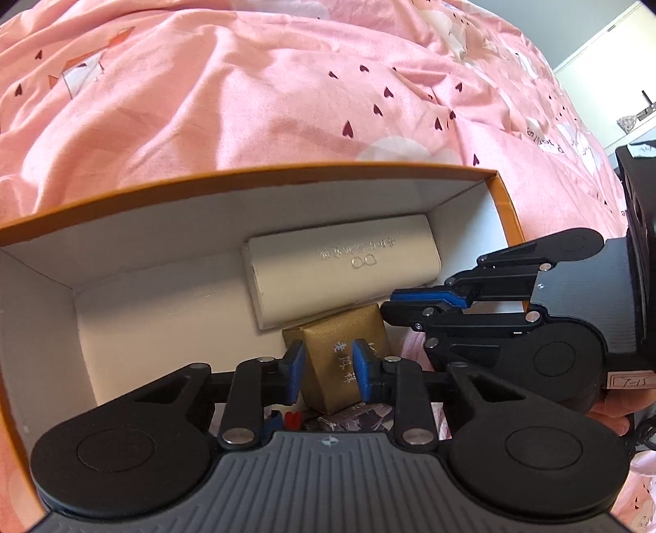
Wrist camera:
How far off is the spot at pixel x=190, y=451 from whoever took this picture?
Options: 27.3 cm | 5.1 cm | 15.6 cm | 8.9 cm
5.1 cm
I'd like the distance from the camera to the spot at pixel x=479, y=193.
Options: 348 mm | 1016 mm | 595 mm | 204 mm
204 mm
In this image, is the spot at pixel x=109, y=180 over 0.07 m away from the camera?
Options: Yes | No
Yes
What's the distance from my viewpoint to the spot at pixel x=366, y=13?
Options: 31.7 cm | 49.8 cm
31.7 cm
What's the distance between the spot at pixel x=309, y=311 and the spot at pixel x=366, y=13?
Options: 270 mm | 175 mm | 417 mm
417 mm
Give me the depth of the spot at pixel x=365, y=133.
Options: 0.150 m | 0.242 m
0.242 m
